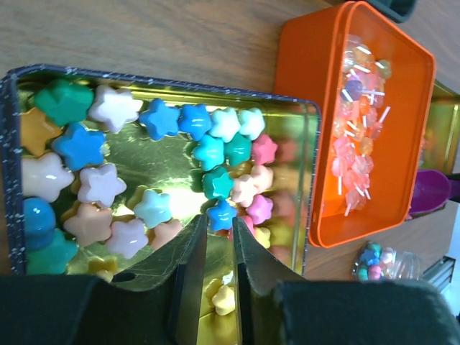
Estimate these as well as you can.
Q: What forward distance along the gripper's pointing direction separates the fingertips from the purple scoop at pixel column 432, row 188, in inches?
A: ~6.3in
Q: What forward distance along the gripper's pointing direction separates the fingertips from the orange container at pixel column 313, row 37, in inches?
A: ~5.0in
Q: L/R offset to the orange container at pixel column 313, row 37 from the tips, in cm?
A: right by 6.6cm
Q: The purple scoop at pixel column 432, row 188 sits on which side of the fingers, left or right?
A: right
